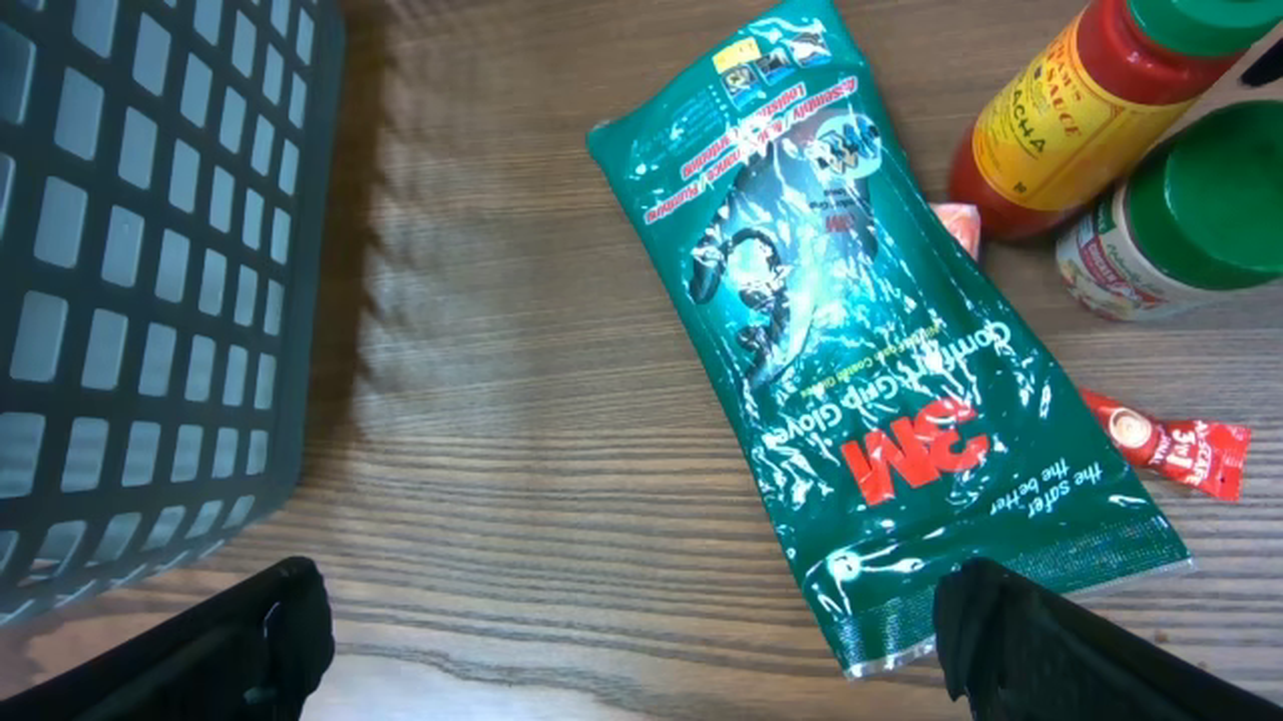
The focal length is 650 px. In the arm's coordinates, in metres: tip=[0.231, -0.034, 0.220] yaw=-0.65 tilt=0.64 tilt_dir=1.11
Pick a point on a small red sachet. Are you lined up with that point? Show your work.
Small red sachet: pixel (1187, 449)
Going straight down, the gripper lands at: (706, 511)
Offset right in the picture ~ 0.212 m
Offset up in the picture ~ 0.030 m
Picture right, in the arm's axes = (cos(yaw), sin(yaw)) = (cos(-0.65), sin(-0.65)) = (0.796, -0.605)
Picture up, in the arm's axes = (-sin(yaw), cos(yaw)) = (0.605, 0.796)
Move = offset right * picture right + offset up * picture up = 0.212 * (0.796, -0.605) + 0.030 * (0.605, 0.796) = (0.187, -0.104) m
Target = tip + move = (0.231, -0.034) + (0.187, -0.104) = (0.418, -0.138) m
Length of the move = sqrt(0.187**2 + (-0.104)**2) = 0.214 m
Lined up (within 0.02 m)? 0.214 >= 0.02, so no
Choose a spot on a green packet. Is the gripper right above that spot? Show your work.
Green packet: pixel (933, 457)
Going straight down, the gripper lands at: (706, 511)
Offset right in the picture ~ 0.097 m
Offset up in the picture ~ 0.025 m
Picture right, in the arm's axes = (cos(yaw), sin(yaw)) = (cos(-0.65), sin(-0.65)) = (0.796, -0.605)
Picture up, in the arm's axes = (-sin(yaw), cos(yaw)) = (0.605, 0.796)
Move = offset right * picture right + offset up * picture up = 0.097 * (0.796, -0.605) + 0.025 * (0.605, 0.796) = (0.092, -0.039) m
Target = tip + move = (0.231, -0.034) + (0.092, -0.039) = (0.323, -0.073) m
Length of the move = sqrt(0.092**2 + (-0.039)**2) = 0.100 m
Lined up (within 0.02 m)? 0.100 >= 0.02, so no
